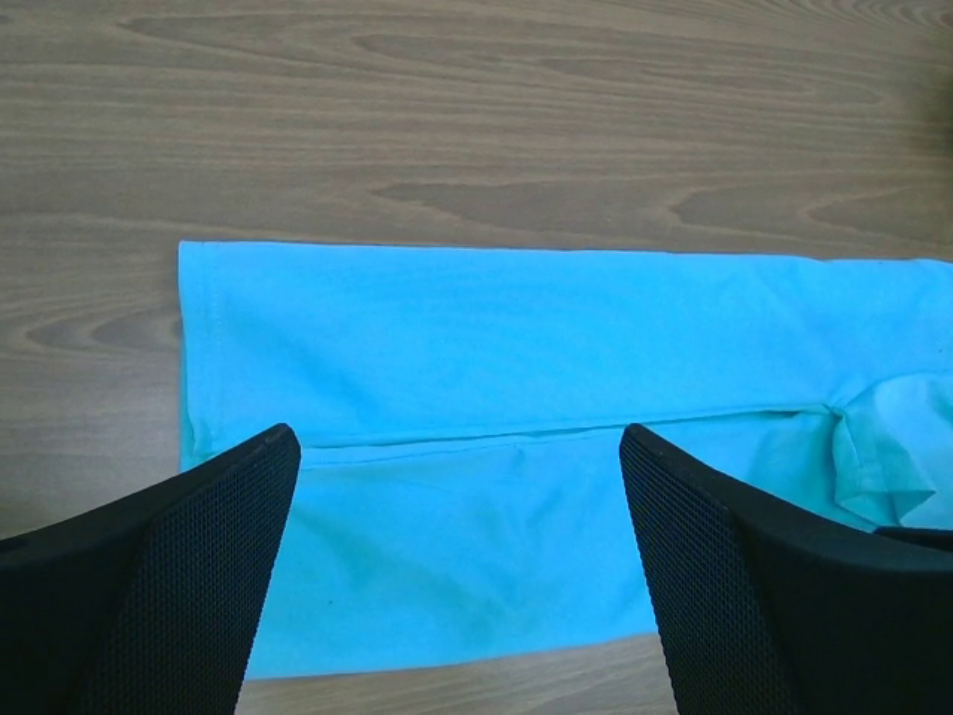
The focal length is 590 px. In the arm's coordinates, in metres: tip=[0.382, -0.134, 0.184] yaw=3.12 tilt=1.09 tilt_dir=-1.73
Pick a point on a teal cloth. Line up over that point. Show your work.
Teal cloth: pixel (457, 388)
Where the gripper would land: (390, 459)
Error right in the picture ~ 0.035 m
Error up in the picture ~ 0.039 m
Picture right, in the arm's axes = (cos(yaw), sin(yaw)) = (cos(3.12), sin(3.12)) = (-1.000, 0.022)
Picture up, in the arm's axes = (-sin(yaw), cos(yaw)) = (-0.022, -1.000)
Move = error right * picture right + error up * picture up = 0.035 * (-1.000, 0.022) + 0.039 * (-0.022, -1.000) = (-0.036, -0.038) m
Target = tip + move = (0.382, -0.134) + (-0.036, -0.038) = (0.346, -0.172) m
Distance to move = sqrt((-0.036)**2 + (-0.038)**2) = 0.052 m
Lined up before the move (within 0.02 m)? 0.052 >= 0.02, so no
